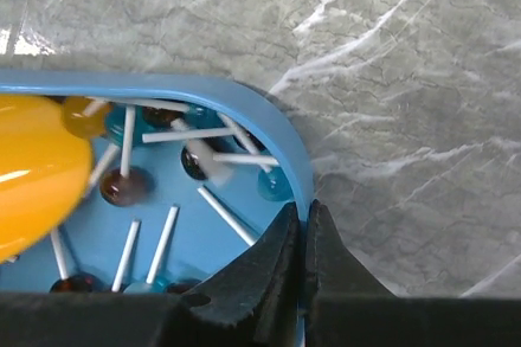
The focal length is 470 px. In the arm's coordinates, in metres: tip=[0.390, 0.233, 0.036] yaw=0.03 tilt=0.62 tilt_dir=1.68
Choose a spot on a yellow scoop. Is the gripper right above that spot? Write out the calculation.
Yellow scoop: at (11, 172)
Going straight down, the gripper lands at: (310, 192)
Offset right in the picture ≈ -0.091 m
Offset up in the picture ≈ 0.016 m
Picture right, in the arm's axes = (cos(yaw), sin(yaw)) = (cos(0.03), sin(0.03)) = (1.000, 0.030)
Picture up, in the arm's axes = (-sin(yaw), cos(yaw)) = (-0.030, 1.000)
Move = offset right × picture right + offset up × picture up = -0.091 × (1.000, 0.030) + 0.016 × (-0.030, 1.000) = (-0.091, 0.013) m
Target = tip + move = (0.390, 0.233) + (-0.091, 0.013) = (0.299, 0.246) m
Length of the move = √((-0.091)² + 0.013²) = 0.092 m
Lined up (within 0.02 m)? 0.092 ≥ 0.02, so no
